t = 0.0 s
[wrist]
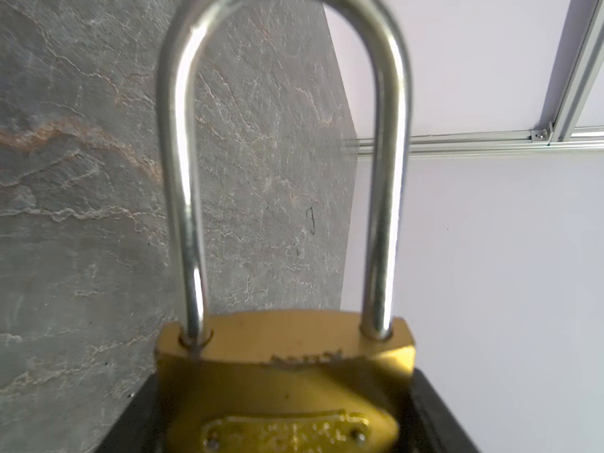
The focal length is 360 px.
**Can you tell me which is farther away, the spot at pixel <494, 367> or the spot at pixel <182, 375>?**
the spot at pixel <494, 367>

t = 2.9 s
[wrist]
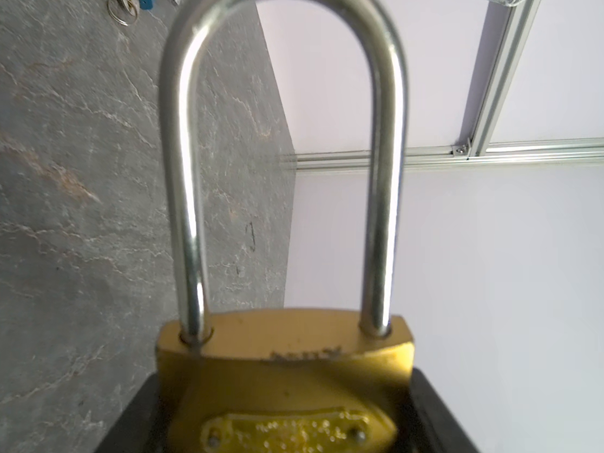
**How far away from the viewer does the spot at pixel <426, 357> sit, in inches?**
26.7 inches

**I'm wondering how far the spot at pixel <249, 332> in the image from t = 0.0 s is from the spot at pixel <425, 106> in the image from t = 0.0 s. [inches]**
29.9 inches

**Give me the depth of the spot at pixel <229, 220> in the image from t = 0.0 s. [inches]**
12.3 inches

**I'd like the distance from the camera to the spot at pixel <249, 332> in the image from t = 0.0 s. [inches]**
3.2 inches

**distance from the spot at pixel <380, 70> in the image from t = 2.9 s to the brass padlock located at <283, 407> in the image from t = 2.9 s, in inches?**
2.4 inches

